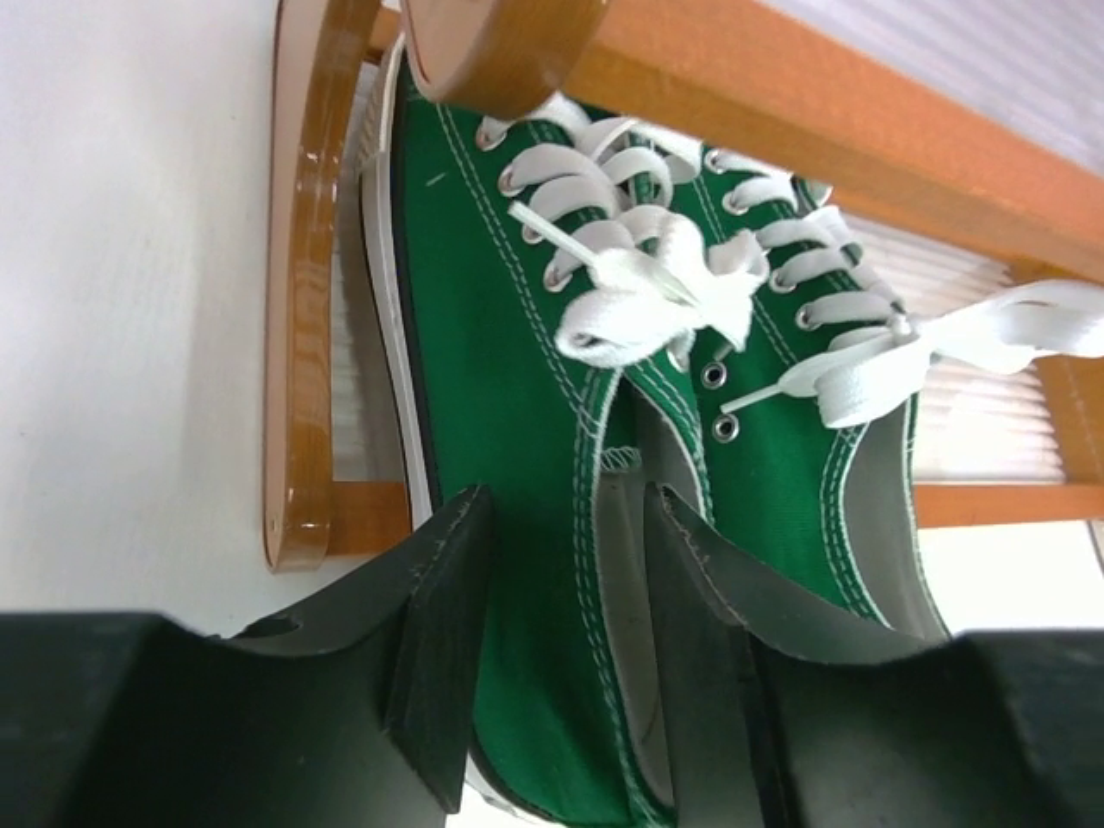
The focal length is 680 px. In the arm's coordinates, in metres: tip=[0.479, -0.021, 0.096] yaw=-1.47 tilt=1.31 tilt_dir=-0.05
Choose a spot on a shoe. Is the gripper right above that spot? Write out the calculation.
Shoe: at (539, 340)
Where the gripper would land: (565, 501)
Offset right in the image ≈ -0.014 m
Offset up in the image ≈ 0.030 m
Image right, in the arm's axes = (cos(yaw), sin(yaw)) = (cos(-1.47), sin(-1.47)) = (0.101, -0.995)
Image up, in the arm's axes = (-sin(yaw), cos(yaw)) = (0.995, 0.101)
Move = offset right · image right + offset up · image up = -0.014 · (0.101, -0.995) + 0.030 · (0.995, 0.101) = (0.028, 0.017) m
Target = tip + move = (0.479, -0.021) + (0.028, 0.017) = (0.507, -0.004) m
Distance to move = √(0.028² + 0.017²) = 0.033 m
Lined up (within 0.02 m)? 0.033 ≥ 0.02, so no
